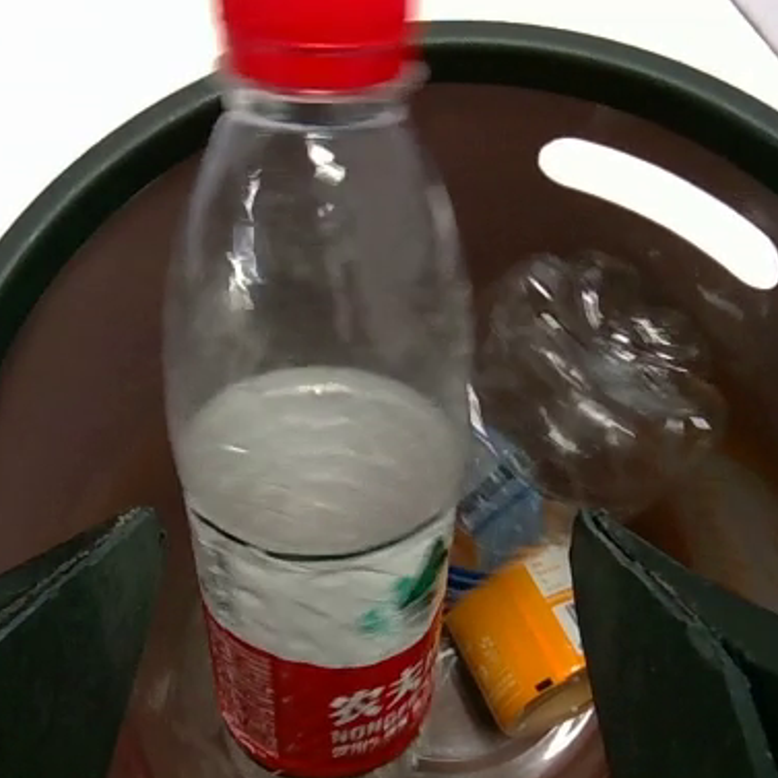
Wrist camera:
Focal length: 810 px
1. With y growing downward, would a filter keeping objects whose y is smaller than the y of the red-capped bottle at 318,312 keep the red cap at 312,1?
Yes.
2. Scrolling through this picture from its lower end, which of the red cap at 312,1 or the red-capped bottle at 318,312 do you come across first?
The red-capped bottle.
